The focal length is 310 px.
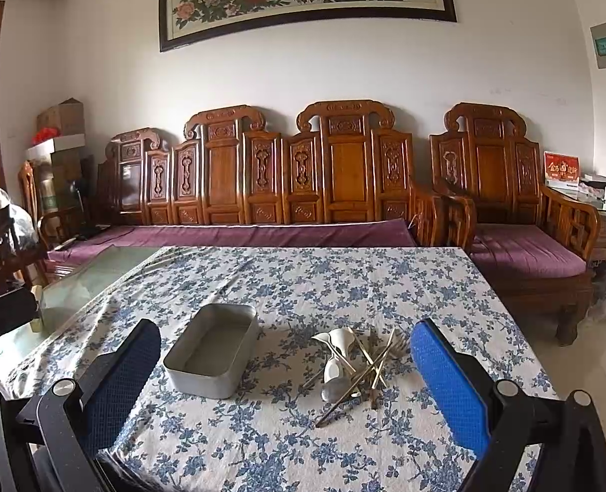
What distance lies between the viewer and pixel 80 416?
6.0 cm

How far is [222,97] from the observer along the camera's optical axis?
163.0cm

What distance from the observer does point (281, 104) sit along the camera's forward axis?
1.596 m

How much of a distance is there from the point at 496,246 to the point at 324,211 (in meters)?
0.885

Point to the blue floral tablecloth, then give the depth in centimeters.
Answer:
(267,460), 33.4 centimeters

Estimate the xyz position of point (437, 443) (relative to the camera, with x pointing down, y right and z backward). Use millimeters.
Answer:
(271, 188, -331)

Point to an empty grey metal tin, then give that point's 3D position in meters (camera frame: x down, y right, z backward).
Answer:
(212,350), at (0.204, -0.172, -0.554)

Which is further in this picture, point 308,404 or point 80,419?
point 308,404

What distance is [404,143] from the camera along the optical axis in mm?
1496

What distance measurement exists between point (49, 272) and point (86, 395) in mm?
2056

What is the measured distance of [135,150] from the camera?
5.863 ft

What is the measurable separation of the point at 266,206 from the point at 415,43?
125.3cm

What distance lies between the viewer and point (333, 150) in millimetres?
1570

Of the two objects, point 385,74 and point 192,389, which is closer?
point 192,389

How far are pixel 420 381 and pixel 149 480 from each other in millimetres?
440

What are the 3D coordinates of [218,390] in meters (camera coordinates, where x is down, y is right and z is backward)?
(0.225, -0.127, -0.429)

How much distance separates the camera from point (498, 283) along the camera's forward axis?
97.2 centimetres

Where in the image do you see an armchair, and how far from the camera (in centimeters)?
(512, 210), 140.9 centimeters

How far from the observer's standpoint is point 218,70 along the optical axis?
157.0 cm

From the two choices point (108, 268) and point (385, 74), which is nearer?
point (108, 268)
